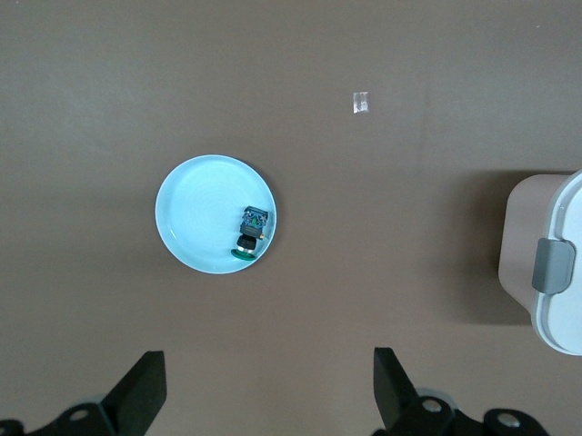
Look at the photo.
- tool tip to the small white scrap seen at [361, 103], distance please
(A) 43.7 centimeters (B) 26.6 centimeters
- A
- In this wrist-cam shot, is the light blue plate seen at [195, 204] on the left or the right side of the fingers?
(A) left (B) right
- A
- Forward gap along the approach axis between gripper tips and the light blue plate seen at [195, 204]?
(A) 21.4 centimeters (B) 38.8 centimeters (C) 11.9 centimeters
- B
